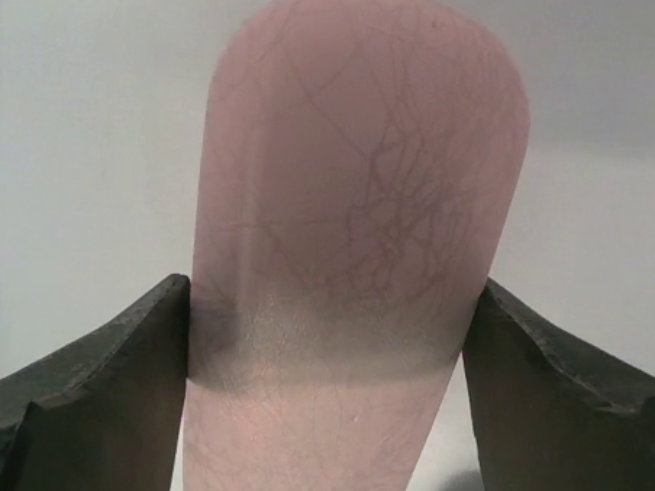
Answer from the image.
Between the surface at (x=623, y=438) and the surface at (x=402, y=105), the distance is 6.3 cm.
Of the surface at (x=402, y=105) and the surface at (x=161, y=119), the more distant from the viewpoint is the surface at (x=161, y=119).
Along the camera's viewing axis, the surface at (x=626, y=325) is 18.9 cm out.
The surface at (x=622, y=244) sits 18.2 cm from the camera.
From the lens, the surface at (x=460, y=206) is about 11.8 cm away.
The z-distance from the camera to the surface at (x=378, y=67) is 10.4 cm.
